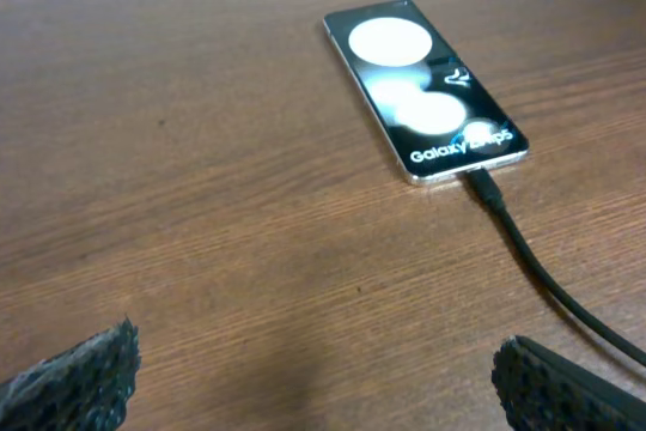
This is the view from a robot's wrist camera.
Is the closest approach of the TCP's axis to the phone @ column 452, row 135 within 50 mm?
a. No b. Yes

a

